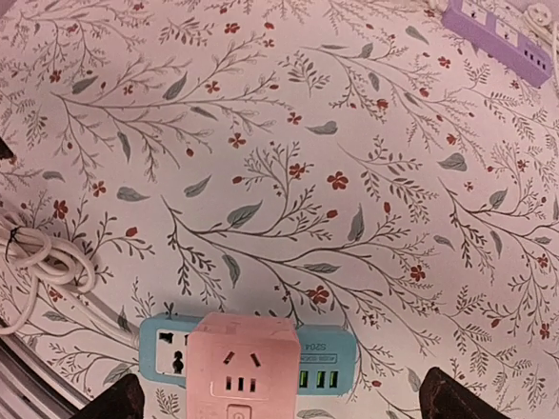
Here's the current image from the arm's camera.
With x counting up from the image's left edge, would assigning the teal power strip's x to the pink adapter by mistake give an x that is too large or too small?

too large

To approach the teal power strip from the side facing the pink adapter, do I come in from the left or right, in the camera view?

left

